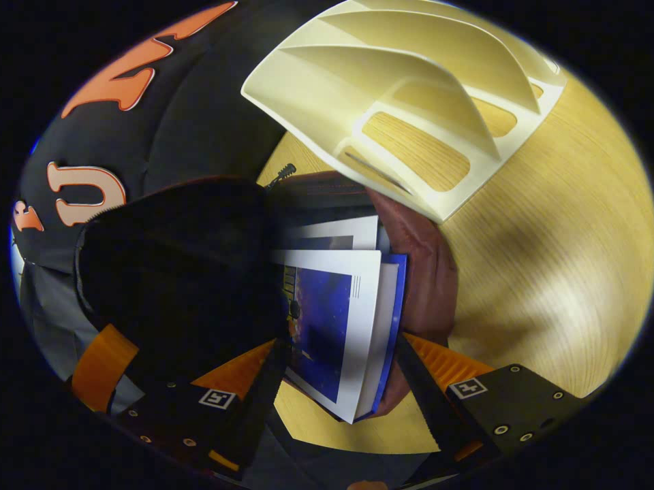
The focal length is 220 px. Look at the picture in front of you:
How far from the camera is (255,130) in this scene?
43.4 centimetres

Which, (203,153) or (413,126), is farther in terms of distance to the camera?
(203,153)

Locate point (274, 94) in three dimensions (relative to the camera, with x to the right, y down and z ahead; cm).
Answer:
(-6.3, -20.5, 19.5)

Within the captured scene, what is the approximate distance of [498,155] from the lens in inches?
5.01

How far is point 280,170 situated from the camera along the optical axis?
48.6 centimetres

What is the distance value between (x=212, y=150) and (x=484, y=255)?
554 millimetres

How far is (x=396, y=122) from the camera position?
21.9 cm

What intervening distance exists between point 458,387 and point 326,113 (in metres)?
0.32

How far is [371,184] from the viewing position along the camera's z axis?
10.4cm

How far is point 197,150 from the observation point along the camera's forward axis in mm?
398

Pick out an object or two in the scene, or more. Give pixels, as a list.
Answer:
- schoolbag [431, 273]
- white-covered book [332, 327]

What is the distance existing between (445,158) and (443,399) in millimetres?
212

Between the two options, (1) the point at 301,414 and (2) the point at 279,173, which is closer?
(1) the point at 301,414

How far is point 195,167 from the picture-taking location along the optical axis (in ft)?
1.43

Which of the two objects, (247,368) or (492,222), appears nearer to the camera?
(247,368)

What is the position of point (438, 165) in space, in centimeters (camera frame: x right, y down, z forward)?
(10.7, -8.7, 17.8)

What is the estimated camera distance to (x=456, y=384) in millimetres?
61

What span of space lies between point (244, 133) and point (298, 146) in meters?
0.14
